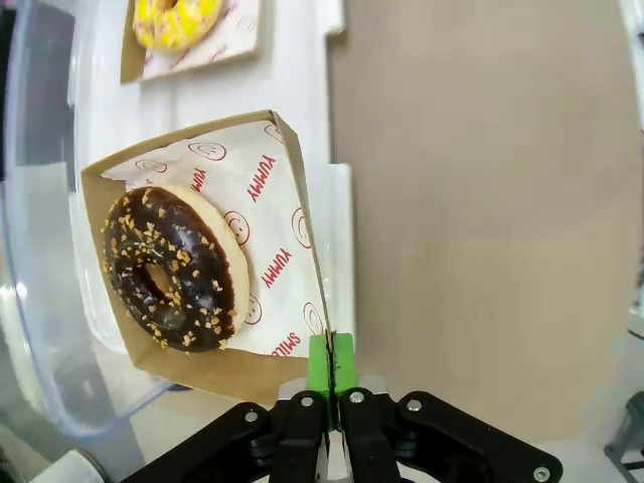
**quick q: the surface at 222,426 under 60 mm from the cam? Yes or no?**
no

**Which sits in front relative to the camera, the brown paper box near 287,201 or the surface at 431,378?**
The brown paper box near 287,201.

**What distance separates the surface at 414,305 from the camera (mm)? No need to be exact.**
It's roughly 280 mm from the lens.

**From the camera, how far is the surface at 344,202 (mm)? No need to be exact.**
255 mm.

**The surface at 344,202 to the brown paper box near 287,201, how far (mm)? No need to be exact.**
About 99 mm.

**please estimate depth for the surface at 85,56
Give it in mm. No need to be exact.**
The camera is 313 mm from the surface at 85,56.

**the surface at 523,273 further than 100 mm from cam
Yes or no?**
yes

